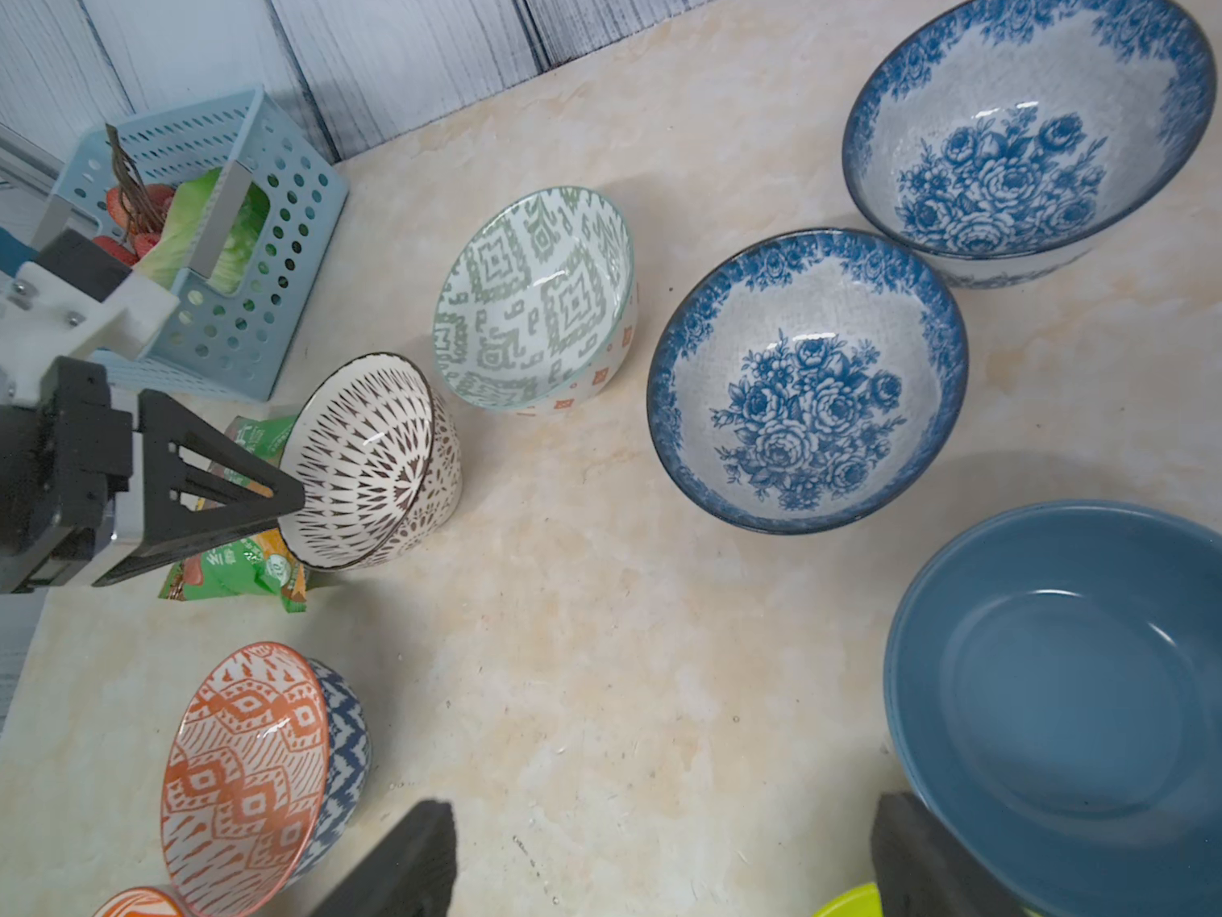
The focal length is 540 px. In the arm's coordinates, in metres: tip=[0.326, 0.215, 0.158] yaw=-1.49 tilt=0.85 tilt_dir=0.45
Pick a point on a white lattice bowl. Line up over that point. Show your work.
White lattice bowl: at (536, 305)
Spot straight below the gripper: (794, 731)
Offset right in the picture ≈ -0.145 m
Offset up in the picture ≈ 0.228 m
Picture right, in the arm's axes = (cos(yaw), sin(yaw)) = (cos(-1.49), sin(-1.49)) = (0.081, -0.997)
Picture up, in the arm's axes = (-sin(yaw), cos(yaw)) = (0.997, 0.081)
Move = offset right * picture right + offset up * picture up = -0.145 * (0.081, -0.997) + 0.228 * (0.997, 0.081) = (0.216, 0.163) m
Target = tip + move = (0.326, 0.215) + (0.216, 0.163) = (0.542, 0.378) m
Length of the move = sqrt(0.216^2 + 0.163^2) = 0.271 m
Lined up to begin with (within 0.02 m)? 0.271 >= 0.02, so no
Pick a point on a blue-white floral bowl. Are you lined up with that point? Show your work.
Blue-white floral bowl: at (810, 362)
Spot straight below the gripper: (794, 731)
Offset right in the picture ≈ 0.019 m
Offset up in the picture ≈ 0.153 m
Picture right, in the arm's axes = (cos(yaw), sin(yaw)) = (cos(-1.49), sin(-1.49)) = (0.081, -0.997)
Picture up, in the arm's axes = (-sin(yaw), cos(yaw)) = (0.997, 0.081)
Move = offset right * picture right + offset up * picture up = 0.019 * (0.081, -0.997) + 0.153 * (0.997, 0.081) = (0.154, -0.007) m
Target = tip + move = (0.326, 0.215) + (0.154, -0.007) = (0.480, 0.208) m
Length of the move = sqrt(0.154^2 + (-0.007)^2) = 0.154 m
Lined up (within 0.02 m)? 0.154 >= 0.02, so no
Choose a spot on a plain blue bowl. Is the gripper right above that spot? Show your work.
Plain blue bowl: at (1132, 715)
Spot straight below the gripper: (794, 731)
Offset right in the picture ≈ 0.113 m
Offset up in the picture ≈ 0.009 m
Picture right, in the arm's axes = (cos(yaw), sin(yaw)) = (cos(-1.49), sin(-1.49)) = (0.081, -0.997)
Picture up, in the arm's axes = (-sin(yaw), cos(yaw)) = (0.997, 0.081)
Move = offset right * picture right + offset up * picture up = 0.113 * (0.081, -0.997) + 0.009 * (0.997, 0.081) = (0.018, -0.112) m
Target = tip + move = (0.326, 0.215) + (0.018, -0.112) = (0.344, 0.103) m
Length of the move = sqrt(0.018^2 + (-0.112)^2) = 0.113 m
Lined up (within 0.02 m)? 0.113 >= 0.02, so no
